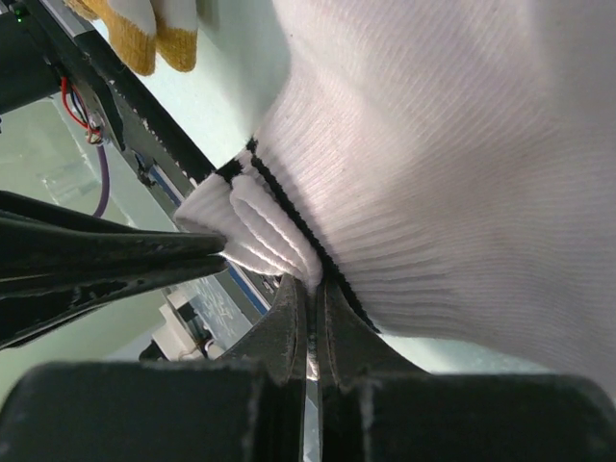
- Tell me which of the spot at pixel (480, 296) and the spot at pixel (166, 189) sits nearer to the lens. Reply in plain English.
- The spot at pixel (480, 296), by the look of it.
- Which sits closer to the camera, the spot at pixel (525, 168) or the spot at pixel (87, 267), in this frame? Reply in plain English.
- It's the spot at pixel (525, 168).
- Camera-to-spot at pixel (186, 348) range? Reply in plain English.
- Depth: 92.8 centimetres.
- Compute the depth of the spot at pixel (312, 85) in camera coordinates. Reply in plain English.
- It's 9.4 centimetres away.
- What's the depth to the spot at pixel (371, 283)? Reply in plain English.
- The depth is 11.3 centimetres.
